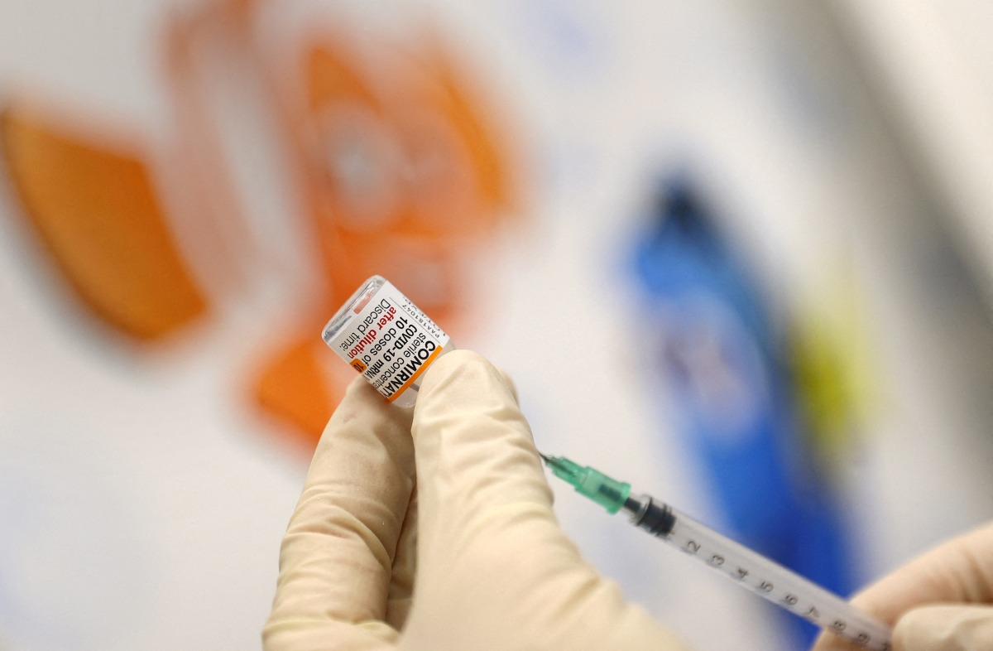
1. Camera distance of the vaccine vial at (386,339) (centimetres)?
Roughly 16.0 centimetres.
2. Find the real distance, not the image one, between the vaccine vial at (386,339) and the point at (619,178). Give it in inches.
Roughly 4.1 inches.
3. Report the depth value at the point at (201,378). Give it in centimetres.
Roughly 20.1 centimetres.
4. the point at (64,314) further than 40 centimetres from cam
No.
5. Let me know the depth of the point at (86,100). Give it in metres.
Roughly 0.198 metres.
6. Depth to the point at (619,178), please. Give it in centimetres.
Roughly 23.1 centimetres.
